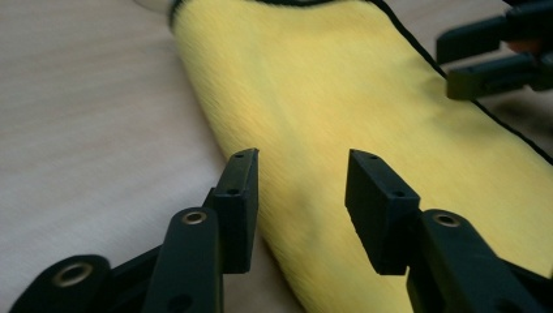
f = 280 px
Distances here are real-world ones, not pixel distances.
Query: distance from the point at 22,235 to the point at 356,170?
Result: 123 mm
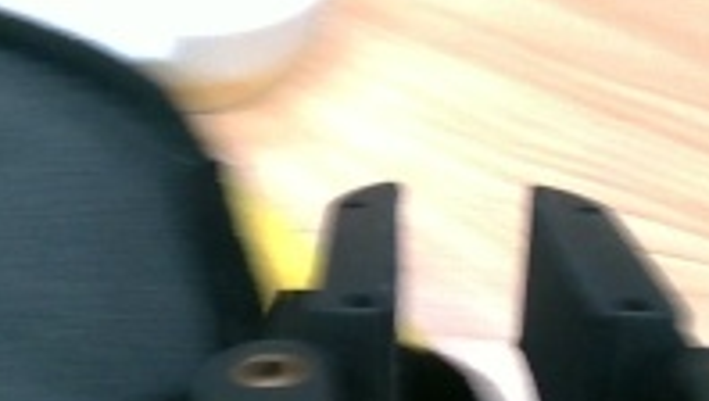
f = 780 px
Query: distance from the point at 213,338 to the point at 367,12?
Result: 99 mm
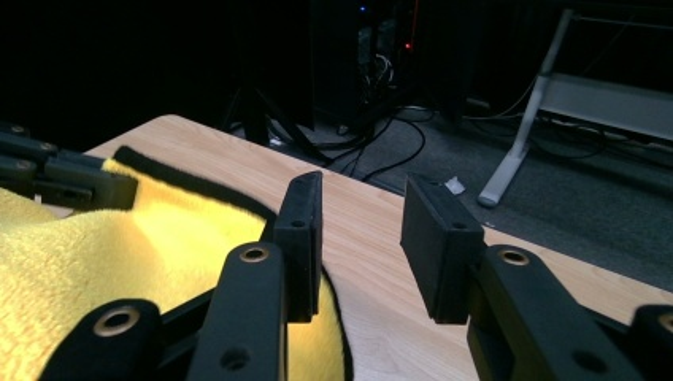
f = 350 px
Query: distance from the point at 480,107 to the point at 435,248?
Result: 1939 mm
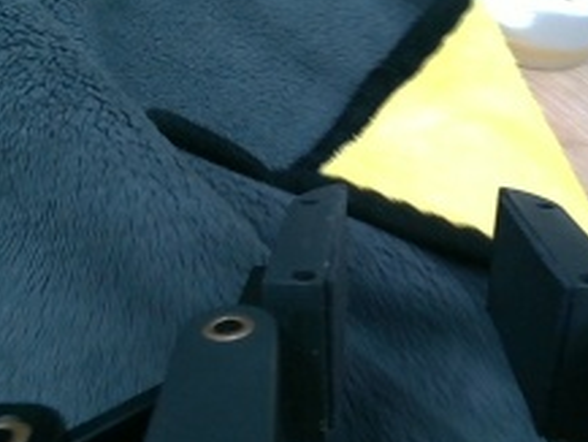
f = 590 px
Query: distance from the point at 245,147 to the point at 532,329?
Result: 105 mm
